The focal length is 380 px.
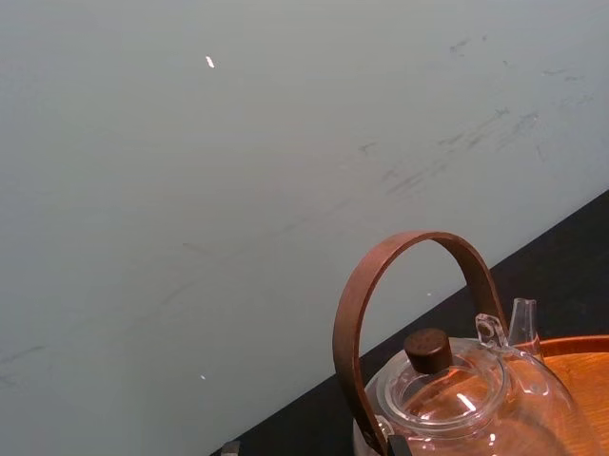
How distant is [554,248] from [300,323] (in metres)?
0.328

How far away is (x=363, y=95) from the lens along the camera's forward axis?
15.83 inches

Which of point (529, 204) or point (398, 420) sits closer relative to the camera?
point (398, 420)

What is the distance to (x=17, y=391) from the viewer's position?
0.351 metres

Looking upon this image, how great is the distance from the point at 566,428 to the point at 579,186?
463 millimetres

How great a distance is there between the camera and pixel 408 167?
434 millimetres

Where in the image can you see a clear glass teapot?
(457,389)

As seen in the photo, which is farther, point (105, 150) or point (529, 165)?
point (529, 165)

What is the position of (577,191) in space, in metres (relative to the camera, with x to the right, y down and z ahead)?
(0.374, -0.051, 0.520)

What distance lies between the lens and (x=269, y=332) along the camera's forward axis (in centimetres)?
41.5

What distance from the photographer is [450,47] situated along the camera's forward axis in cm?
42.4

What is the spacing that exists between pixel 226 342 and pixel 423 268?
9.64 inches

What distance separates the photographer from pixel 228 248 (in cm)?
38.6

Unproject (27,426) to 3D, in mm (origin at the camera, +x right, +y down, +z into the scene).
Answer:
(-268, 190, 358)

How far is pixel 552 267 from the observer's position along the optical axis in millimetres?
435

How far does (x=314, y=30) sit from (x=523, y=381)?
0.348 m

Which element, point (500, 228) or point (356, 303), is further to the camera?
point (500, 228)

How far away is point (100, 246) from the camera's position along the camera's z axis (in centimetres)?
35.3
